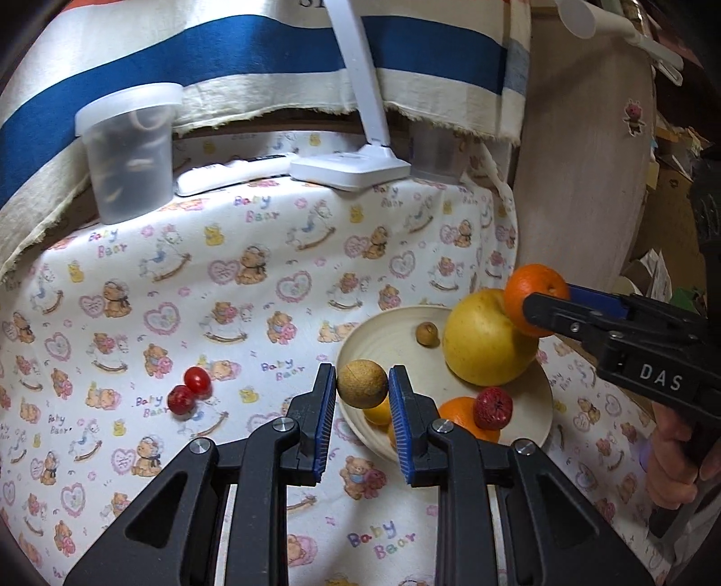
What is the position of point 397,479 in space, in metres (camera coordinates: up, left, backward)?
(-0.123, -0.027, -0.162)

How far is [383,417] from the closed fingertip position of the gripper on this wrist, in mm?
75

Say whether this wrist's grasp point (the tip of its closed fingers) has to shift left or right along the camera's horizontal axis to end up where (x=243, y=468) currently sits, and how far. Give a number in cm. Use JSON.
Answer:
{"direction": "left", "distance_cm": 3.0}

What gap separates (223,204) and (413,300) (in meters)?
0.243

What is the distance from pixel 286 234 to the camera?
0.231 metres

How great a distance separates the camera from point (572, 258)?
29.3cm

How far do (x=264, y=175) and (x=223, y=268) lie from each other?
0.104m

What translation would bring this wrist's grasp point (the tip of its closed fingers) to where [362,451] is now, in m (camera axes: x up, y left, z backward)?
(-0.074, -0.003, -0.050)

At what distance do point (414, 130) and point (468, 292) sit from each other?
22.6 centimetres

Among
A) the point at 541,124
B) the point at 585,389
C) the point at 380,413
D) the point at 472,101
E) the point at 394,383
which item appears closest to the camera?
the point at 394,383

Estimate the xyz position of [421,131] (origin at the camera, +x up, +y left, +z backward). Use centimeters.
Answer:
(21.0, -7.7, -29.2)

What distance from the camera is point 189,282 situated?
8.03 inches

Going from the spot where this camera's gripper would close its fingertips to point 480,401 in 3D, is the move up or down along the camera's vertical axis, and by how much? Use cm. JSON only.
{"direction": "down", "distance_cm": 2.6}

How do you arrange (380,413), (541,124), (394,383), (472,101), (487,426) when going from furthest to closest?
1. (541,124)
2. (472,101)
3. (380,413)
4. (487,426)
5. (394,383)

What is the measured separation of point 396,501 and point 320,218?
0.234 m

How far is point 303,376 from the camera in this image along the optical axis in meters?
0.236

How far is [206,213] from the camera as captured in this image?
18.6 cm

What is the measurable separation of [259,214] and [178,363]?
0.523 ft

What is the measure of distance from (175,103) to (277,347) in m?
0.248

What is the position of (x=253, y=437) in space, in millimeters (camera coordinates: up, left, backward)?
(-41, 32, -72)

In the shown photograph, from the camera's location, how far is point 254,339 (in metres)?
0.257

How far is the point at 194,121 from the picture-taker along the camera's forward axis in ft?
0.597

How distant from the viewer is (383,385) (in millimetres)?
117

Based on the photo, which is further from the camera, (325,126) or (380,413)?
(325,126)

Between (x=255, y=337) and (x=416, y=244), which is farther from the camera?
(x=416, y=244)

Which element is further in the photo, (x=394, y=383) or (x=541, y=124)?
(x=541, y=124)

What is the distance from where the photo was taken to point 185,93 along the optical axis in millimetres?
160
